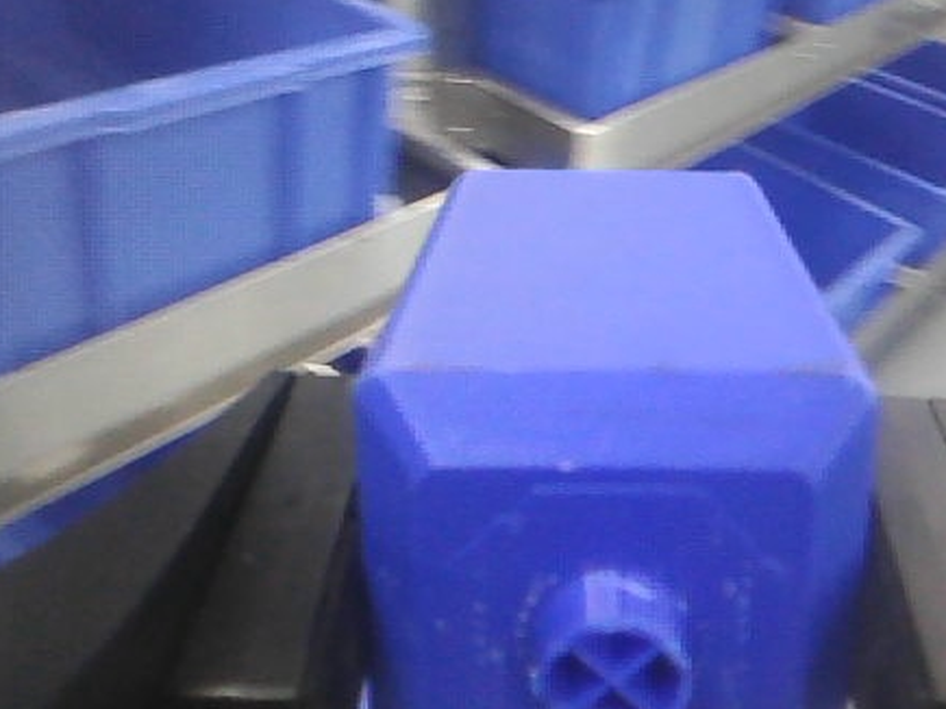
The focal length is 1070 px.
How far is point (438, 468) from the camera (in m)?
0.083
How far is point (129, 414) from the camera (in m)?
0.688
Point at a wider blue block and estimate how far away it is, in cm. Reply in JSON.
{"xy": [616, 403], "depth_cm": 8.8}
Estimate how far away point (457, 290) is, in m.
0.103
